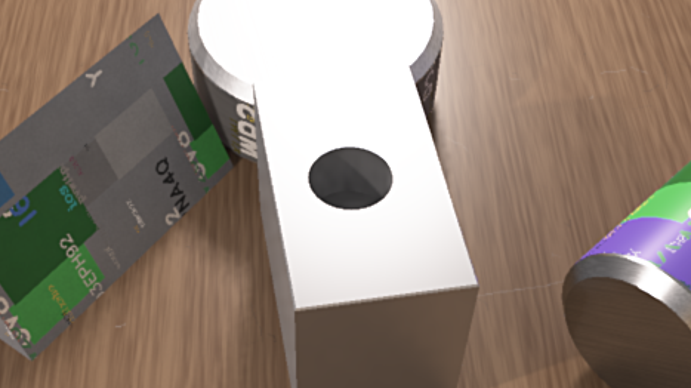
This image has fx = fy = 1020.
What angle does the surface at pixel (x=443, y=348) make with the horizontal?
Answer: 90 degrees
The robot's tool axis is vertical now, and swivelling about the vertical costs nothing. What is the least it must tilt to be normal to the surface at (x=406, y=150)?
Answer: 0 degrees
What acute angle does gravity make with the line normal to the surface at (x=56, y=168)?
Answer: 65 degrees
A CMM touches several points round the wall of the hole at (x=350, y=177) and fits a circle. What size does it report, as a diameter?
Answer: 2 cm
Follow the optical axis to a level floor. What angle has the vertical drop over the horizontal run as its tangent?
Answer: 49 degrees
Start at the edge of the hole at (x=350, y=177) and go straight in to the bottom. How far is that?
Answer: 2 cm
